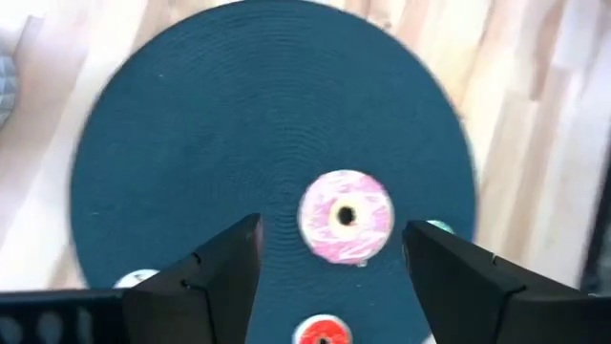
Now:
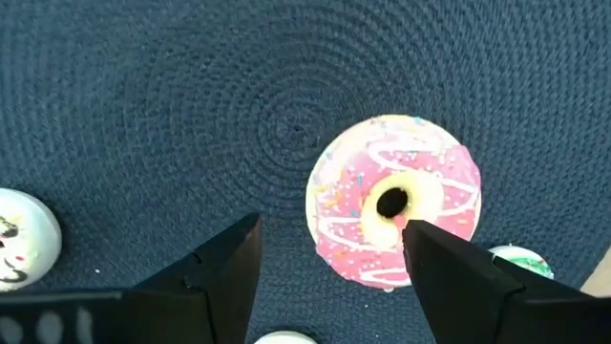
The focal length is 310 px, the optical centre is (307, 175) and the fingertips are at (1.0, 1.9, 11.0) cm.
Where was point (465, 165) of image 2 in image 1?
[372, 184]
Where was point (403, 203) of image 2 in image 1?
[352, 214]
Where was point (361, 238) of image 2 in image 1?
[333, 235]
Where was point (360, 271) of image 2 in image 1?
[339, 254]
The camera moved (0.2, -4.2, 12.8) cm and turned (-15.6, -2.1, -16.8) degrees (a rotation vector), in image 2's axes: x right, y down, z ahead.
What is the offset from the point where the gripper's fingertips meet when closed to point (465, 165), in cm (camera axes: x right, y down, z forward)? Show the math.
In image 1: (372, 184)
Lens distortion: small
With the camera's turn undone = (372, 184) rotated by (15.6, 2.1, 16.8) degrees = (392, 120)
Shift in x = 392 - 465 = -73 px
Pixels from centre = 392 - 307 = 85 px
Depth = (focal length * move right - pixels from centre * move ahead) / shift = (310 * 0.2 - 85 * 12.8) / (-73) = (62 - 1088) / (-73) = -1026 / (-73) = 14.1 cm
Right of the camera = (x - centre x) * depth / focal length = (465 - 307) * 14.1 / 310 = 7.2 cm
Down from the camera = (y - centre y) * depth / focal length = (165 - 175) * 14.1 / 310 = -0.5 cm
Offset = (right, down, depth) - fingertips = (7.2, -0.5, 14.1) - (1.0, 1.9, 11.0) = (6.2, -2.4, 3.1) cm
If I closed now, would that point be between the fingertips? no
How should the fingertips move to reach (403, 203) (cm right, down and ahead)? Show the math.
In image 1: (352, 214)
Lens distortion: small
With the camera's turn undone = (352, 214) rotated by (15.6, 2.1, 16.8) degrees = (363, 143)
Shift in y = 143 - 203 = -60 px
Pixels from centre = 143 - 175 = -32 px
Depth = (focal length * move down - pixels from centre * move ahead) / shift = (310 * (-4.2) - (-32) * 12.8) / (-60) = (-1302 - (-409.6)) / (-60) = -892.4 / (-60) = 14.9 cm
Right of the camera = (x - centre x) * depth / focal length = (403 - 307) * 14.9 / 310 = 4.6 cm
Down from the camera = (y - centre y) * depth / focal length = (203 - 175) * 14.9 / 310 = 1.3 cm
Offset = (right, down, depth) - fingertips = (4.6, 1.3, 14.9) - (1.0, 1.9, 11.0) = (3.6, -0.6, 3.9) cm
If I closed now, would that point be between the fingertips? no
